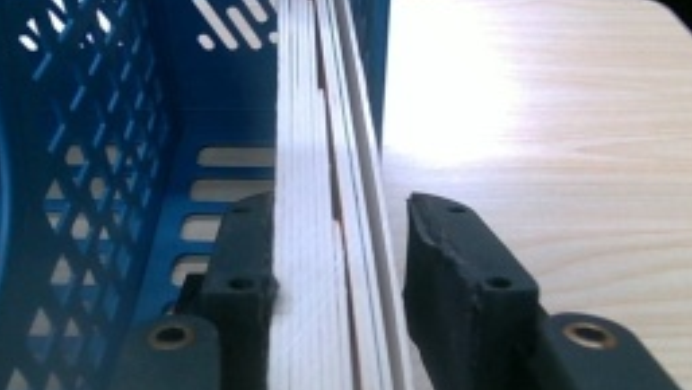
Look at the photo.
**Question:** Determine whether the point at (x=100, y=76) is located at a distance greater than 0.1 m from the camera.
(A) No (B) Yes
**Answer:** B

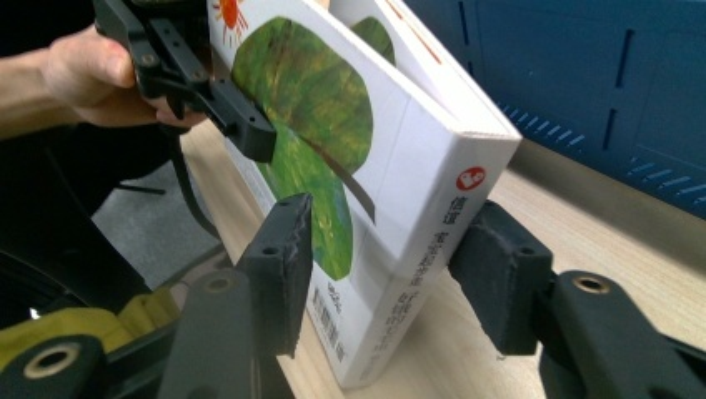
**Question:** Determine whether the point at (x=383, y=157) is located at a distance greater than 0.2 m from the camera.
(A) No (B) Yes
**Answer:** A

